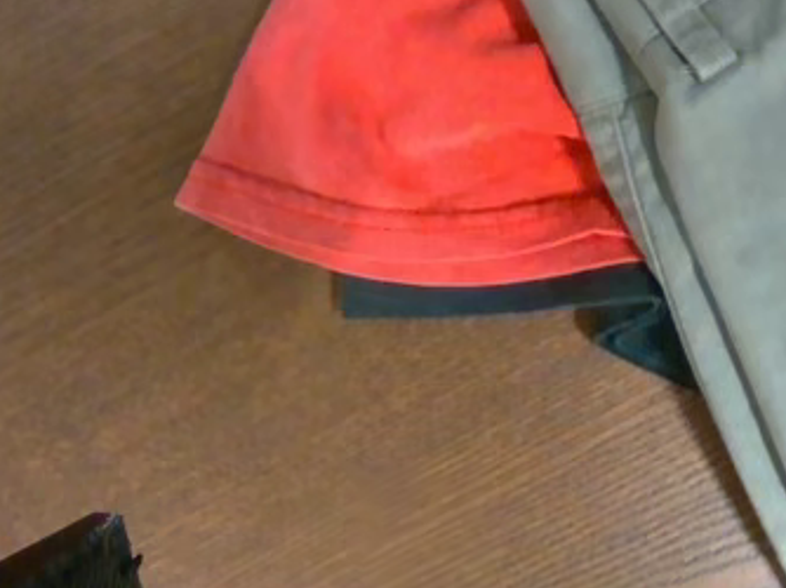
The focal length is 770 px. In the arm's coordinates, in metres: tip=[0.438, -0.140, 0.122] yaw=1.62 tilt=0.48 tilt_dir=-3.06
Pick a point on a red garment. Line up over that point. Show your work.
Red garment: pixel (394, 163)
Where the gripper would land: (499, 419)
Gap right in the image ≈ -0.029 m
Gap up in the image ≈ 0.074 m
Image right, in the arm's axes = (cos(yaw), sin(yaw)) = (cos(1.62), sin(1.62)) = (-0.049, 0.999)
Image up, in the arm's axes = (-sin(yaw), cos(yaw)) = (-0.999, -0.049)
Move = gap right × image right + gap up × image up = -0.029 × (-0.049, 0.999) + 0.074 × (-0.999, -0.049) = (-0.073, -0.033) m
Target = tip + move = (0.438, -0.140) + (-0.073, -0.033) = (0.365, -0.173) m
Distance to move = √((-0.073)² + (-0.033)²) = 0.080 m
Already lined up (within 0.02 m)? 0.080 ≥ 0.02, so no
